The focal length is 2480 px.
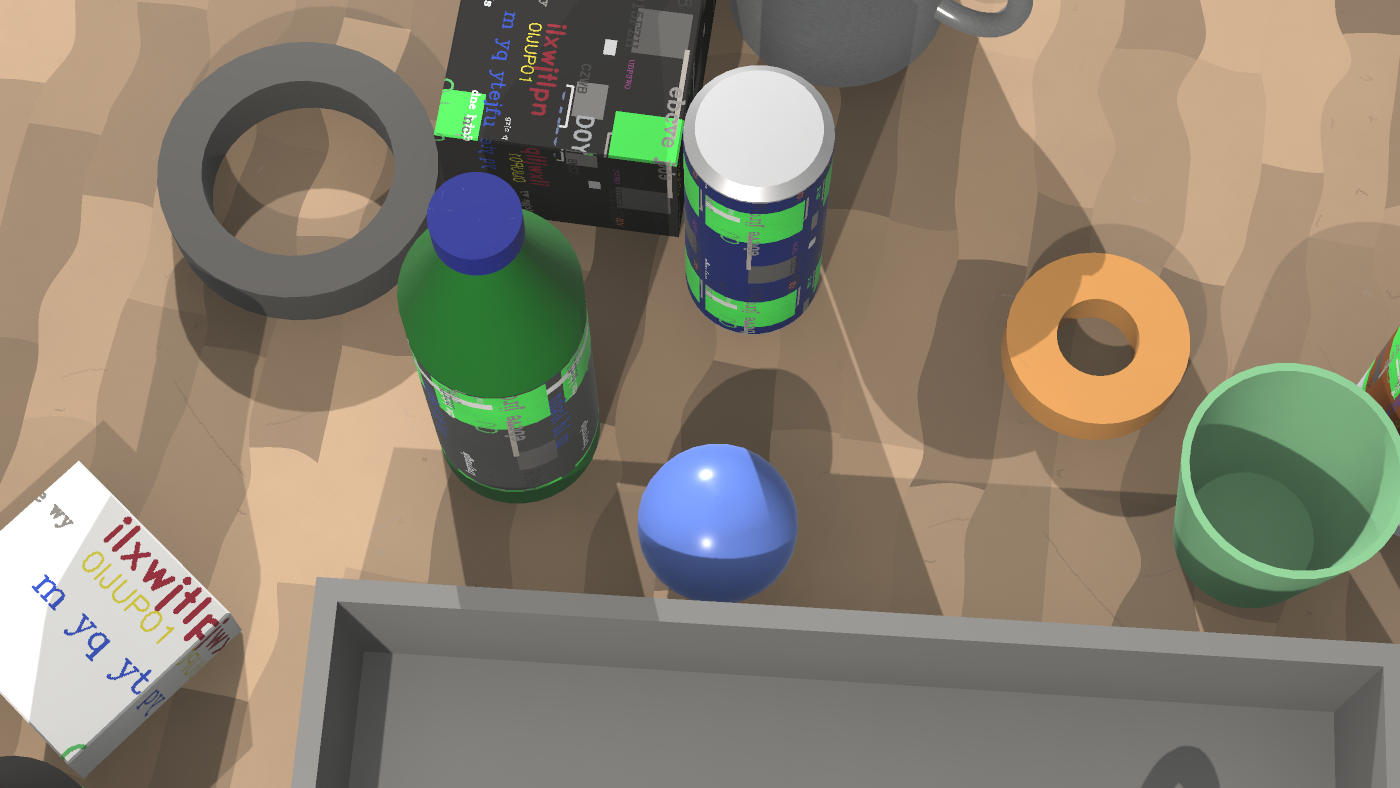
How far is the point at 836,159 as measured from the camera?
1006 mm

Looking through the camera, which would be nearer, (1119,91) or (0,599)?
(0,599)

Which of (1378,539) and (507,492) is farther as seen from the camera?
(507,492)

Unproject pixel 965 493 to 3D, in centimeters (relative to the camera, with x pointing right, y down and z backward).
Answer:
(10.2, 3.8, -95.7)

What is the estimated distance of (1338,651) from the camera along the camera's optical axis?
0.86 metres

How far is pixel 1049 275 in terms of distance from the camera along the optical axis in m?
0.97

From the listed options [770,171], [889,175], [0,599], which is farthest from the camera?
[889,175]

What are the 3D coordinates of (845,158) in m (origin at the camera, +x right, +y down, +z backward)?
(0.059, -0.095, -1.006)

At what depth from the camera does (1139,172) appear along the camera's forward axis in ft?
3.29

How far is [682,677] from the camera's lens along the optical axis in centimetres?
93.0

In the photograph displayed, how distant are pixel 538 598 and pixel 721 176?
0.16 meters

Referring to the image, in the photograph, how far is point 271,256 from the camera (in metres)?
0.97

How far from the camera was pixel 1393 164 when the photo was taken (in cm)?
100.5

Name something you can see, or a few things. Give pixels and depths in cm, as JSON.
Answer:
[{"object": "cup", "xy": [1284, 484], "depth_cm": 95.4}, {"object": "box", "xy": [96, 620], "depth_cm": 91.4}]

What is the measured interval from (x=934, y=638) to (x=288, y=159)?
0.34m

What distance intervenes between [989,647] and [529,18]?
11.74 inches

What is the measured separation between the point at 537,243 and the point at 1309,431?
12.00 inches

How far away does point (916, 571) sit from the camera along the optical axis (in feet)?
3.11
